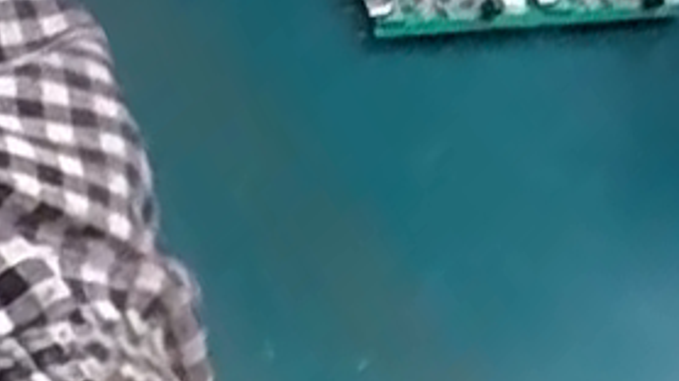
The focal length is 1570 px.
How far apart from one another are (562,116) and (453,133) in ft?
0.128

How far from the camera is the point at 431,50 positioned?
0.563 meters

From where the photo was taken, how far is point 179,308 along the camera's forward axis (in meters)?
0.328

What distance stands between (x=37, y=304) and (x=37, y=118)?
0.064m

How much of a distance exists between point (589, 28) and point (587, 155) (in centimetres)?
4.8

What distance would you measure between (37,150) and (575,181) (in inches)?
9.85

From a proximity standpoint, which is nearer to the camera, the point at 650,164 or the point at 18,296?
the point at 18,296

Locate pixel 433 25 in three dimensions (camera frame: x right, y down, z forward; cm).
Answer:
(3.3, -5.7, 54.3)

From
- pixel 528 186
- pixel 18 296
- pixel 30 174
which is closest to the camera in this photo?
pixel 18 296

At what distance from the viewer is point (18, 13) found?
1.284ft

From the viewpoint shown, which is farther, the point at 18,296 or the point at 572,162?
the point at 572,162

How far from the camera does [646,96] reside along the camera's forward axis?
1.841 ft

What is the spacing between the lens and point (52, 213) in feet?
1.089

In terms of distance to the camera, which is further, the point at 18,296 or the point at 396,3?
the point at 396,3

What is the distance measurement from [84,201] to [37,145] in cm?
1.6

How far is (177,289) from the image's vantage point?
1.073 ft

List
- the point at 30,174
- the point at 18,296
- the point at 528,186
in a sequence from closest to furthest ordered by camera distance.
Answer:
the point at 18,296 → the point at 30,174 → the point at 528,186

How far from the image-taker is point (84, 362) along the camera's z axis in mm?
286

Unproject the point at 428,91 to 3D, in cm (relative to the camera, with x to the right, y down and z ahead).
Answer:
(3.2, -3.5, 55.7)

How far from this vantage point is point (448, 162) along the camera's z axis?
54.3cm

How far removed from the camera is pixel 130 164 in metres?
0.357

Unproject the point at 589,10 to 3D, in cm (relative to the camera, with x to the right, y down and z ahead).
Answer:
(9.0, -6.5, 56.5)

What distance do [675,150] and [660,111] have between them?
19mm
